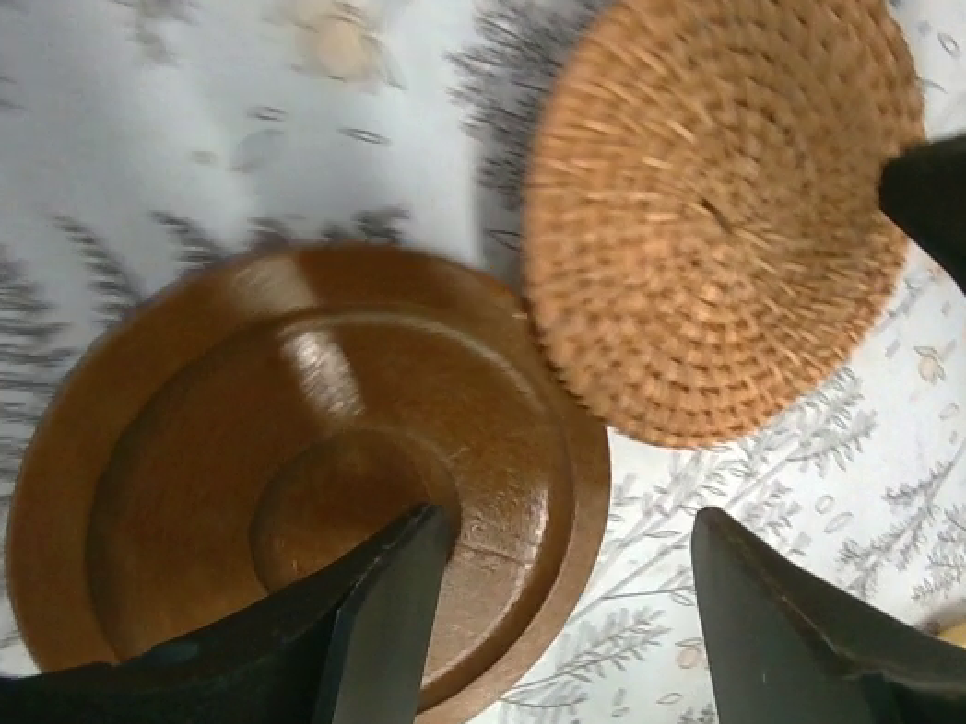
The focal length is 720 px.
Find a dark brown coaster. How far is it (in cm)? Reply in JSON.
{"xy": [303, 472], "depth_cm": 13.1}
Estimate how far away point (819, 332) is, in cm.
17.7
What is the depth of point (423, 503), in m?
0.142
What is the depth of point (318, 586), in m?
0.097
